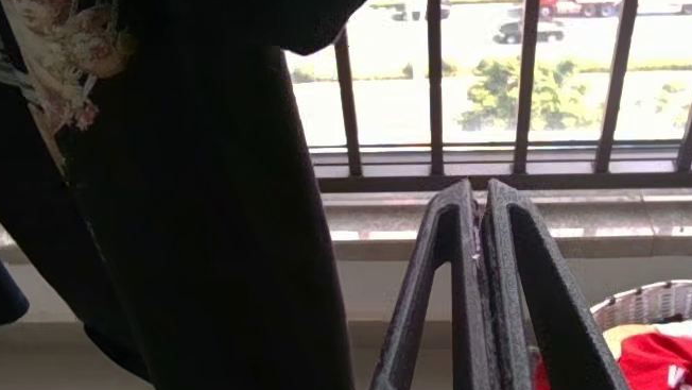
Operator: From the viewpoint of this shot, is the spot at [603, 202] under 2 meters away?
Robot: yes
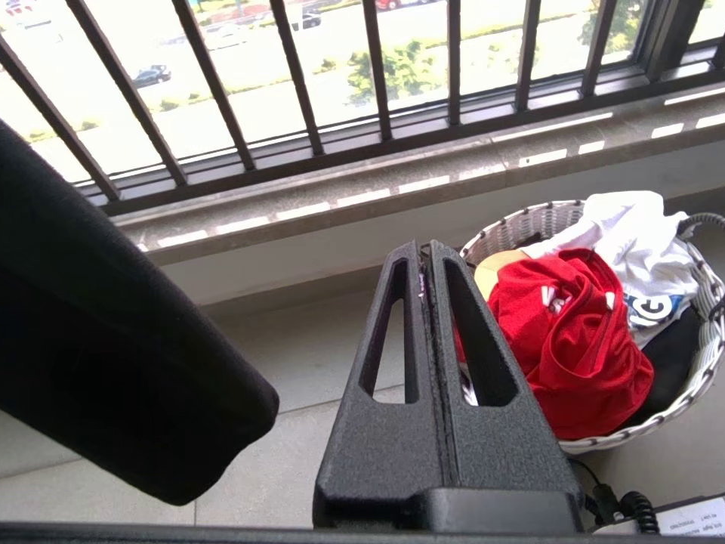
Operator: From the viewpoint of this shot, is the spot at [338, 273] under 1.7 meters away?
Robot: yes
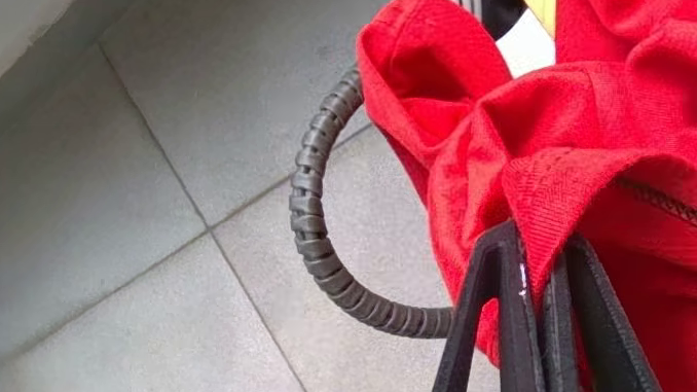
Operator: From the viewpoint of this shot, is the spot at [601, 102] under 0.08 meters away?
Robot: no
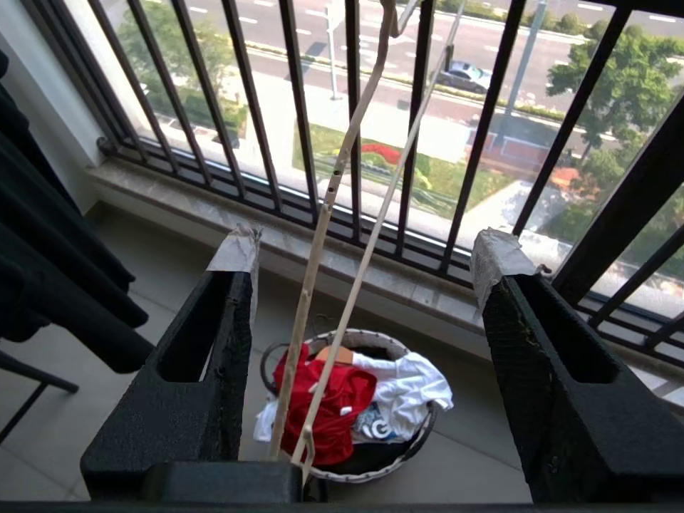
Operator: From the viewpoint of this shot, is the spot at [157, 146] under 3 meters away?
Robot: yes
